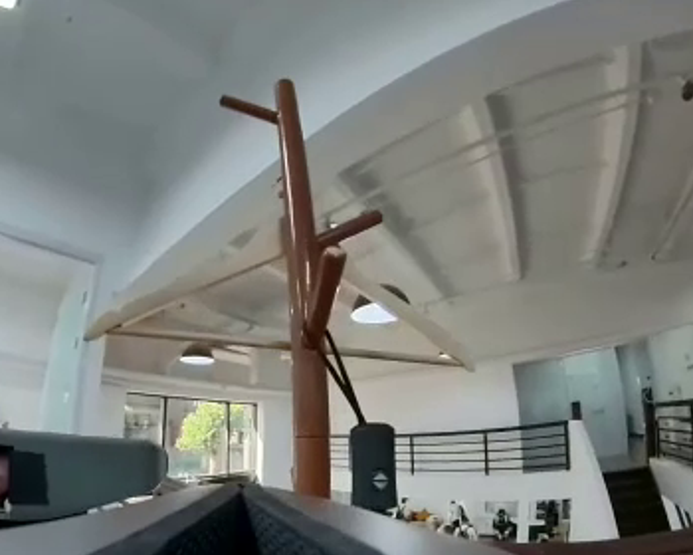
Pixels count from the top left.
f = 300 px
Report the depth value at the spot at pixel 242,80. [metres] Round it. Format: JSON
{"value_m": 1.7}
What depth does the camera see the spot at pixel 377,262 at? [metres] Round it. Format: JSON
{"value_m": 4.5}
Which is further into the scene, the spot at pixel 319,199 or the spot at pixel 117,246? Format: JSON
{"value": "spot at pixel 319,199"}
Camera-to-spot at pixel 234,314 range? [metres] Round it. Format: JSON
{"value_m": 5.1}
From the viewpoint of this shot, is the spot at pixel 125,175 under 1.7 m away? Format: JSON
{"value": false}
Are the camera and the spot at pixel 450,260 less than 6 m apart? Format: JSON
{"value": true}
